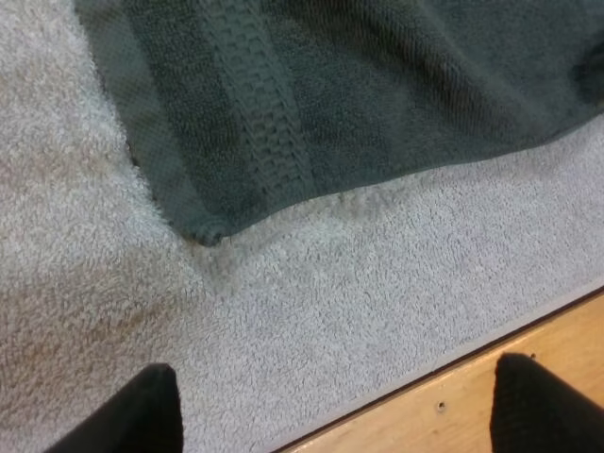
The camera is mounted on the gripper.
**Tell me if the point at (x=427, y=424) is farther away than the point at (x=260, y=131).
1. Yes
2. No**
1

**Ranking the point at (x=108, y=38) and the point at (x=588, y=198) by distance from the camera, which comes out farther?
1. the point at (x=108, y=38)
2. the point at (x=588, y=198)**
2

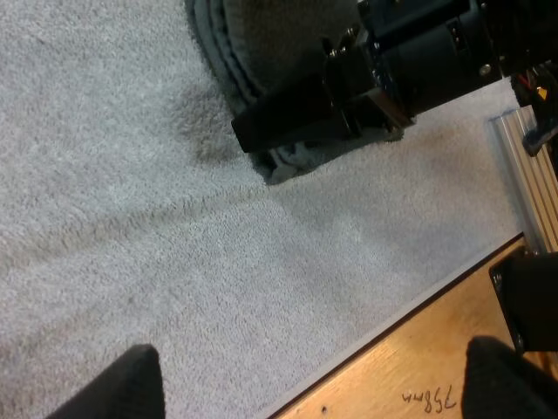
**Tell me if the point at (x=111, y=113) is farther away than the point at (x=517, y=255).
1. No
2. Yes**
1

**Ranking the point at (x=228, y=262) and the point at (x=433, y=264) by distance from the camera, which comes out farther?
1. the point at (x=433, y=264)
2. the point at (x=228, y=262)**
1

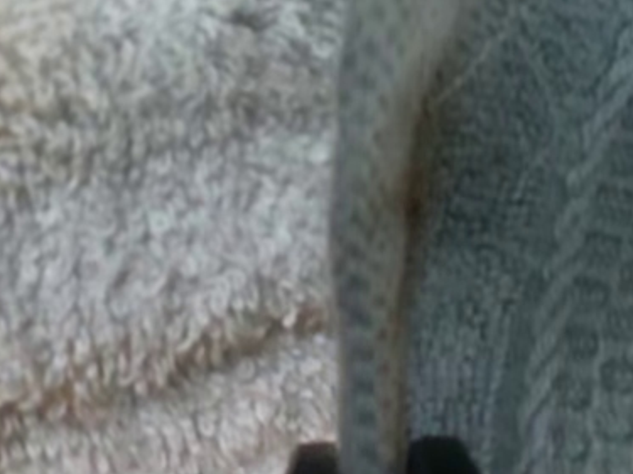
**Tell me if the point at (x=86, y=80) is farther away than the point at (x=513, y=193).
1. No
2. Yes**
1

